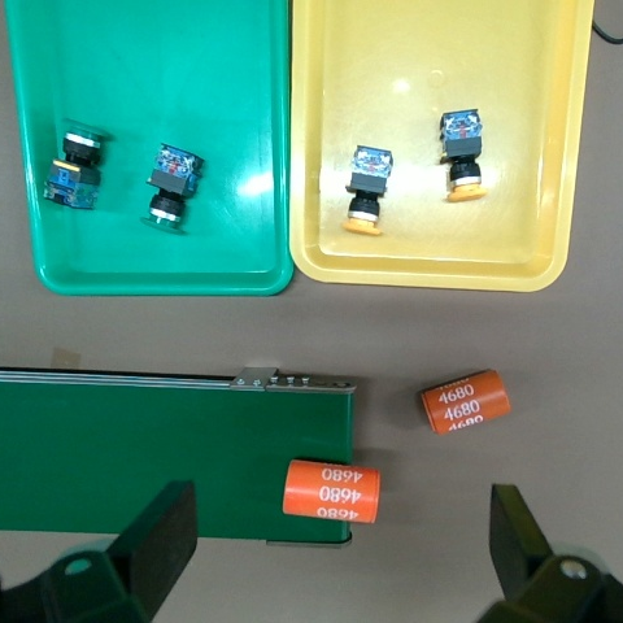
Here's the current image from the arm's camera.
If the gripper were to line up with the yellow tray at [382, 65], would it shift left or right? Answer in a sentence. I'm going with right.
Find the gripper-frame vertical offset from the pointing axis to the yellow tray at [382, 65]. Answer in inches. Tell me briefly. 10.1 inches up in the tool frame.
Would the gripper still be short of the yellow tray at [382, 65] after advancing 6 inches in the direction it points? yes
